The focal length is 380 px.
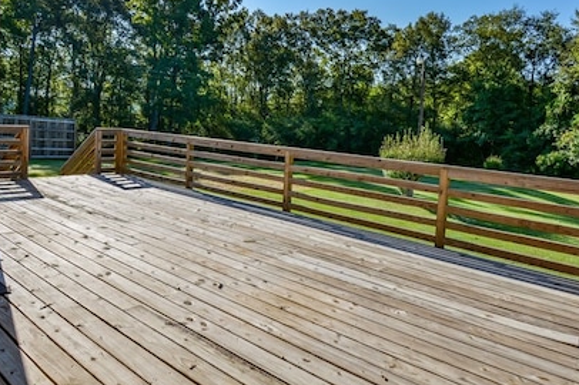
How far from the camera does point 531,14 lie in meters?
17.2

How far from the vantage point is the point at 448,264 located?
3.12 metres

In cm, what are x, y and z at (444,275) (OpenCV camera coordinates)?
(119, 63, 286)

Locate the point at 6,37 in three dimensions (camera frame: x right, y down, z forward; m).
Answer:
(-12.24, -6.89, 17.61)

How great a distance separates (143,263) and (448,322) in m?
2.15

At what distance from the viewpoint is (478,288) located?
2624 mm

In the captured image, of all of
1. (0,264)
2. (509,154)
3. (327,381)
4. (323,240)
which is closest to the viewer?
(327,381)

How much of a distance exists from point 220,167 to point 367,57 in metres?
16.5

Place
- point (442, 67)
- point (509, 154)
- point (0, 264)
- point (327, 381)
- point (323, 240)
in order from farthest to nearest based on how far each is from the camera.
point (442, 67) → point (509, 154) → point (323, 240) → point (0, 264) → point (327, 381)

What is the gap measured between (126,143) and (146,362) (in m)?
6.01

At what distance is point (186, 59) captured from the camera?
18.1 meters

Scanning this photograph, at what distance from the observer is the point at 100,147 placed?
7.08 m

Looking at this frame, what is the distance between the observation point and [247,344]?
6.40ft

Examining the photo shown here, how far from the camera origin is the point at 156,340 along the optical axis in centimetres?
199

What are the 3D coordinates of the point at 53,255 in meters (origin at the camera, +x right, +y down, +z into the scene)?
(-1.73, 0.45, 3.15)

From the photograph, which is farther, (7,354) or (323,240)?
(323,240)

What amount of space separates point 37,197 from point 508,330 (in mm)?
5338

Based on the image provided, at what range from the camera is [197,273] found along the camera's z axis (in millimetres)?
2843

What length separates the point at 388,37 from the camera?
19619mm

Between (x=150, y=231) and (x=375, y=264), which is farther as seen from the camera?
(x=150, y=231)

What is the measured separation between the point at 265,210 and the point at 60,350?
3063 mm

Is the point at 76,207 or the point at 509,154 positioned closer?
the point at 76,207

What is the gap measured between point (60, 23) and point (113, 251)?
19640mm
